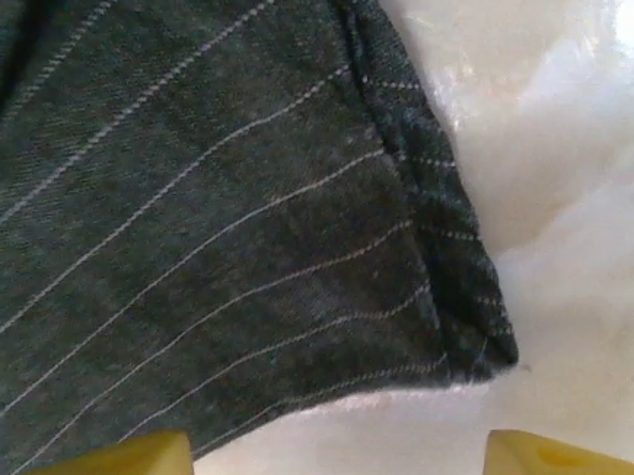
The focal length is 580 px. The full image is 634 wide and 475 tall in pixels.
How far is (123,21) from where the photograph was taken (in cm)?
7.5

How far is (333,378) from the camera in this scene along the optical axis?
0.10 m

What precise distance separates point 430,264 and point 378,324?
0.01 m

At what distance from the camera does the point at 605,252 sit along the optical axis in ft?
0.28

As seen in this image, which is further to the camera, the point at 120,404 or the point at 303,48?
the point at 120,404

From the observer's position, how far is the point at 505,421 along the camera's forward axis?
3.96 inches

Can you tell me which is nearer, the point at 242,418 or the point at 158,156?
the point at 158,156

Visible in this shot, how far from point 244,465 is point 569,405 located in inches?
2.64

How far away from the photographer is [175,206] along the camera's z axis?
0.286 ft

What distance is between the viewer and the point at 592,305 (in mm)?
89

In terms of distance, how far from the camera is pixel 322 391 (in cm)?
10.5

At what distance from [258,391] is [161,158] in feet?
0.16

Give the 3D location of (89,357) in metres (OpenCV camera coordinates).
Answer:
(-0.040, 0.021, 0.102)

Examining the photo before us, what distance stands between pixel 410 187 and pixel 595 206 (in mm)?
27

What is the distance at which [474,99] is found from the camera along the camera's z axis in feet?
0.27

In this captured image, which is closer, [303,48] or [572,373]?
[303,48]

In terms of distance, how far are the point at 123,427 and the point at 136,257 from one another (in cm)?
4.0

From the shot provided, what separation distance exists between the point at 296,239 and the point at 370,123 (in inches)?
0.86

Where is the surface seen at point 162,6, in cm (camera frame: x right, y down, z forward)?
(-2.0, -2.9, 7.4)

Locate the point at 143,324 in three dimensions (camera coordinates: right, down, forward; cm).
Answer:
(-3.0, 1.5, 9.9)

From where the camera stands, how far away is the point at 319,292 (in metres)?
0.09
